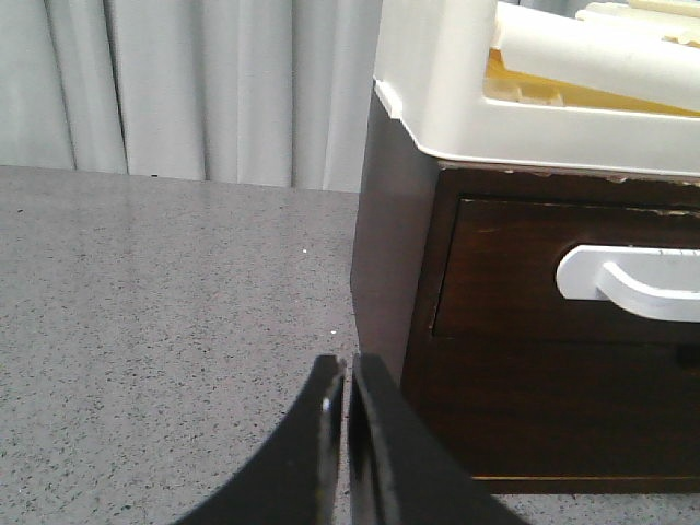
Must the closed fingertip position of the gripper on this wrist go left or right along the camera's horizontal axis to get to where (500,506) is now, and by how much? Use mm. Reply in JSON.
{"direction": "right", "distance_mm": 18}

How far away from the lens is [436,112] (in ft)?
0.821

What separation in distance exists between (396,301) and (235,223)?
38.1 centimetres

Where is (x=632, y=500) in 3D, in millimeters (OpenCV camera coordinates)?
(179, 165, 345)

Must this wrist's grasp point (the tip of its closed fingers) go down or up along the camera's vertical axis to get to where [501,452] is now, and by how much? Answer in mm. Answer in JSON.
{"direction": "down", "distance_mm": 93}

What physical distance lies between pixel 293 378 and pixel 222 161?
0.431 meters

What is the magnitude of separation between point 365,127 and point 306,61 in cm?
11.5

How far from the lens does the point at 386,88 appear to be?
371 millimetres

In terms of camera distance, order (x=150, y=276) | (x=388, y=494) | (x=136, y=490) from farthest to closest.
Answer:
1. (x=150, y=276)
2. (x=136, y=490)
3. (x=388, y=494)

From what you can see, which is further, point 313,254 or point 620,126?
point 313,254

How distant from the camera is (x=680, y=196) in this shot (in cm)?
25.8

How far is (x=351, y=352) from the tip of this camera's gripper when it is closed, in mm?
343

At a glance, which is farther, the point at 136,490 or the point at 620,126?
the point at 136,490

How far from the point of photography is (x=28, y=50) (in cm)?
68.3

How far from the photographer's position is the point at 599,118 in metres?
0.246

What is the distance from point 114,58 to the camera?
0.699m

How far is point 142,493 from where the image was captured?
0.318m

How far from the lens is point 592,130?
248 mm

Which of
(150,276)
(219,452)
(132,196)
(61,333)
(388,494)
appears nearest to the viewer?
(388,494)

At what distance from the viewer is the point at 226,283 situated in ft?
1.748

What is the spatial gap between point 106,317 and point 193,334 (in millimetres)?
78

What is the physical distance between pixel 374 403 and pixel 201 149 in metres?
0.710

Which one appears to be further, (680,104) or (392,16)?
(392,16)

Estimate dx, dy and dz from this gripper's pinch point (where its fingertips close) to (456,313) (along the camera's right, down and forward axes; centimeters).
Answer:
(5.5, 0.4, 16.1)

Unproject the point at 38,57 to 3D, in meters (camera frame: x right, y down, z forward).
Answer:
(-0.393, -0.231, 0.687)

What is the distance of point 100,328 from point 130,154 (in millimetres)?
363

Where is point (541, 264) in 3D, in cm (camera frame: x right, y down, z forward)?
(9.5, 1.2, 26.8)
